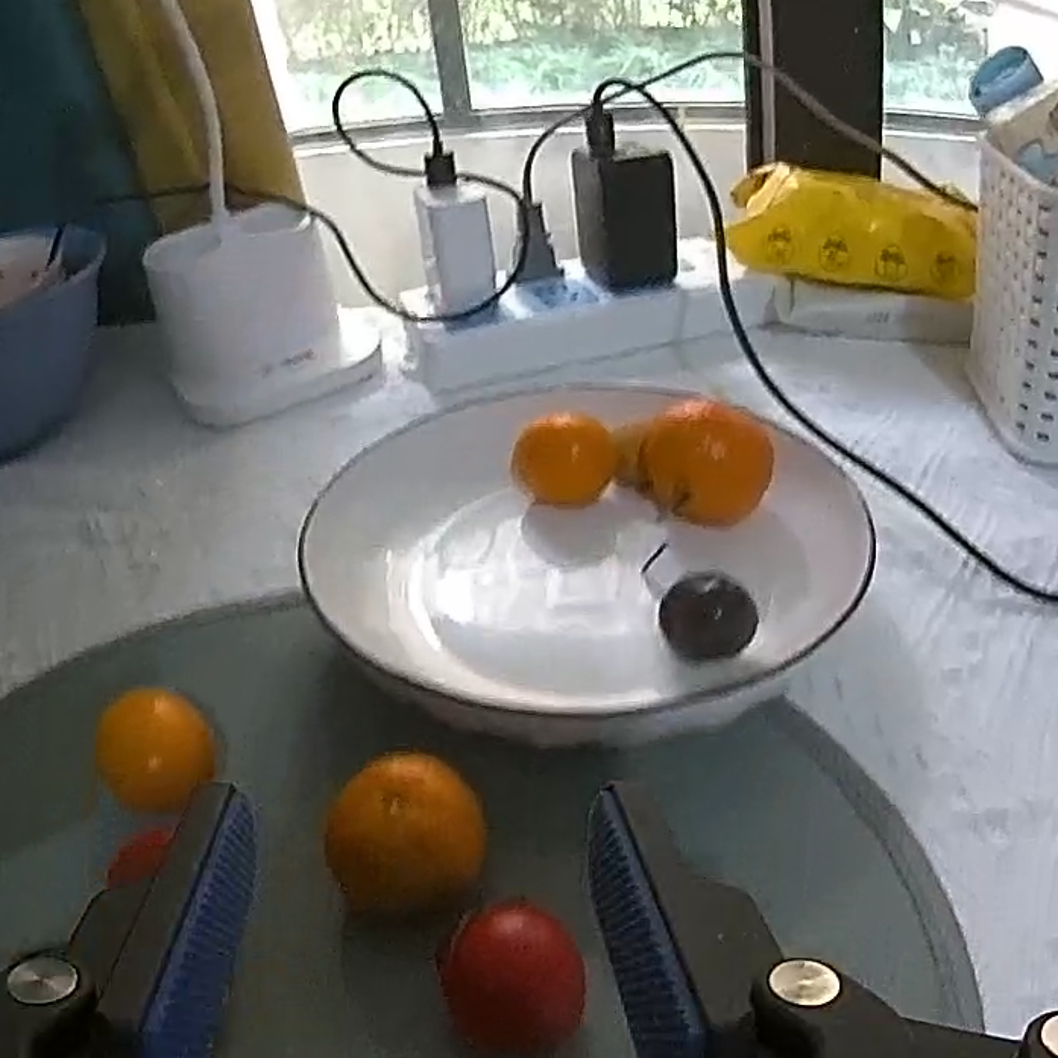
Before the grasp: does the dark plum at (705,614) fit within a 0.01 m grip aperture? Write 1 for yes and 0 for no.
0

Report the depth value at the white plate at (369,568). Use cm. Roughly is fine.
Around 30 cm.

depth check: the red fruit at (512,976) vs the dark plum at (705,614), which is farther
The dark plum is the farther one.

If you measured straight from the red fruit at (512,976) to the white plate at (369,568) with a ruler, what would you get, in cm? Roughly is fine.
Roughly 16 cm.

